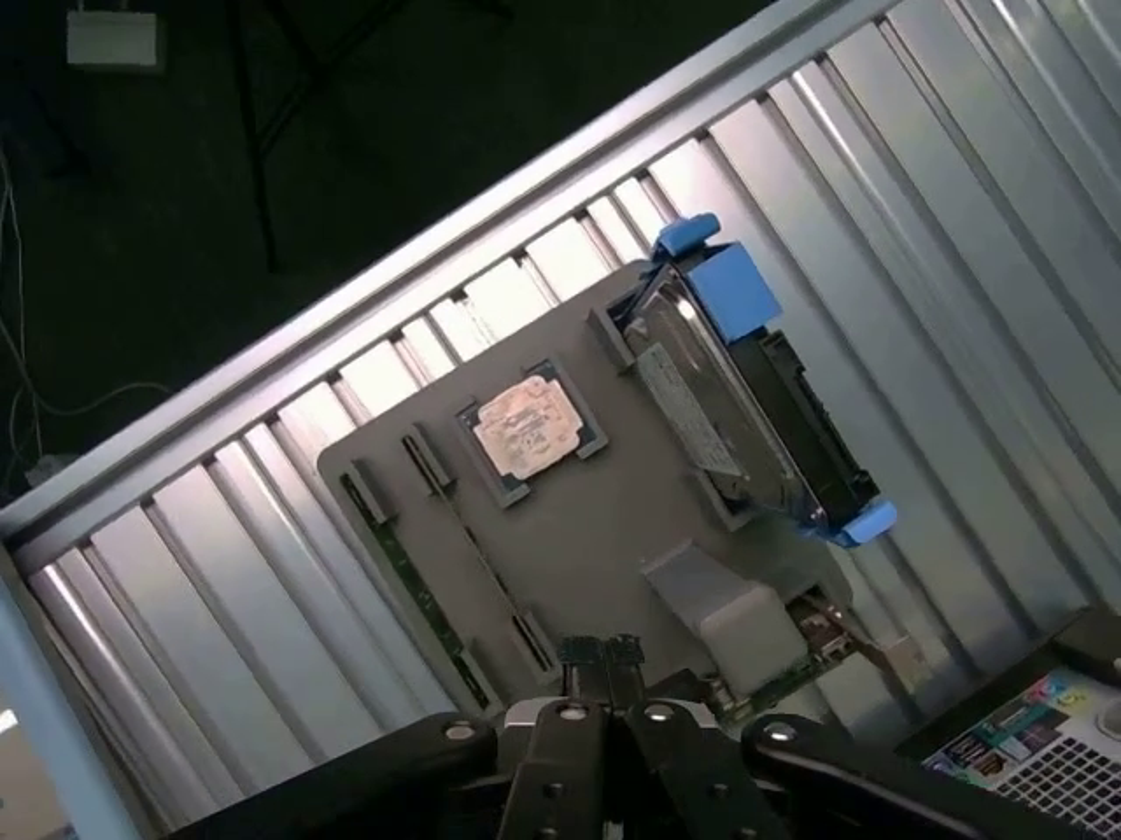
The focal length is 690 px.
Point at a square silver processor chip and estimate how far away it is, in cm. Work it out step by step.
Position in the image: (528, 429)
Endpoints: (485, 453), (569, 403)
Size in the image = sqrt((569 - 485)^2 + (453 - 403)^2) = 98 px
True size: about 4.9 cm
Depth = focal length * true size / size in the image = 690 * 4.9 / 98 = 34.5 cm
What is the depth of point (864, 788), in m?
0.09
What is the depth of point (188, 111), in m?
1.22
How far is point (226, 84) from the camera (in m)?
1.22
